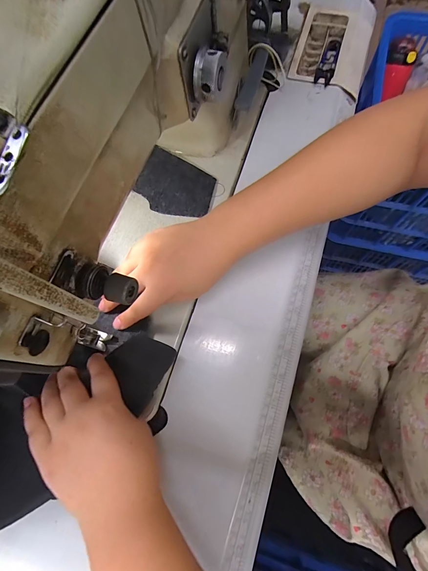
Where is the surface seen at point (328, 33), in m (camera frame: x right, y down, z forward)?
(0.175, -0.386, 0.451)

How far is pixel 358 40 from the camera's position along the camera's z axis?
1.414 feet

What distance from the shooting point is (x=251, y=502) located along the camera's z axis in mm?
273

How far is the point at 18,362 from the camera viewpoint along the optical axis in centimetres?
16.8

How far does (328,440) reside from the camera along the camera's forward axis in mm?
394

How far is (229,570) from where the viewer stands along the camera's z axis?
0.838ft

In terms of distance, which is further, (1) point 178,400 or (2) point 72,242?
(1) point 178,400

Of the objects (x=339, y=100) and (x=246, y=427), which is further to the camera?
(x=339, y=100)

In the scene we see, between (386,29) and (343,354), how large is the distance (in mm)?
722

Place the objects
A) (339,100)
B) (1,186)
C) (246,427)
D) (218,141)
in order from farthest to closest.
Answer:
1. (339,100)
2. (218,141)
3. (246,427)
4. (1,186)

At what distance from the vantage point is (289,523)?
649 mm

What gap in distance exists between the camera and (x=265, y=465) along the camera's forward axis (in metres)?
0.285

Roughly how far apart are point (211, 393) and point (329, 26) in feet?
1.818

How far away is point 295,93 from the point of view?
40.7cm

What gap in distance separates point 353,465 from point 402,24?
87.4 cm

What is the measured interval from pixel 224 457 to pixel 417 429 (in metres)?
0.165

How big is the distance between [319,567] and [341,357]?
0.465m

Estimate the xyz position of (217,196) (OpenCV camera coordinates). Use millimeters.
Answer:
(4, -111, 365)

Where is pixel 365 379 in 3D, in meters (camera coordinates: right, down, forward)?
(0.209, 0.129, 0.407)

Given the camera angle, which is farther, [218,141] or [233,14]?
[218,141]

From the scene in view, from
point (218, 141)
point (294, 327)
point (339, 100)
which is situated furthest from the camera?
point (339, 100)

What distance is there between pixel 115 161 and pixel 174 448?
25.2 cm

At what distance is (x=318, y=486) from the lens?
39.4cm
